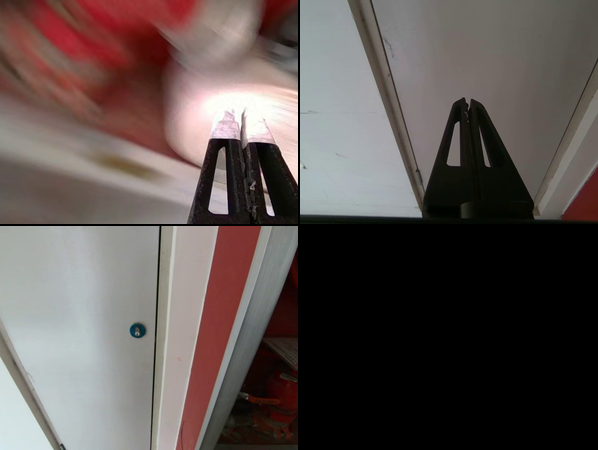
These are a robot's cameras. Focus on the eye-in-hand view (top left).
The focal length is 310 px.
(1) The blurred white hose roll seen at (x=287, y=120) is less than 0.2 m from camera, true?
Solution: No.
(2) How much distance separates the camera from the point at (x=295, y=119)? A rough figure will do.
Solution: Approximately 0.35 m.
(3) Out of the point at (x=184, y=83) and the point at (x=289, y=64), which is closer in?
Solution: The point at (x=289, y=64).
(4) What's the distance between the point at (x=278, y=86) and the blurred white hose roll seen at (x=287, y=120)? A rough figure will do.
Solution: Approximately 0.06 m.
(5) Figure out whether the point at (x=151, y=4) or the point at (x=19, y=83) is nearer the camera.
Solution: The point at (x=151, y=4).
(6) Work out how far the point at (x=278, y=86) is from the camera's viewpoint. A rough figure will do.
Solution: Approximately 0.32 m.
(7) the depth at the point at (x=76, y=39)? A rough figure will do.
Solution: Approximately 0.29 m.
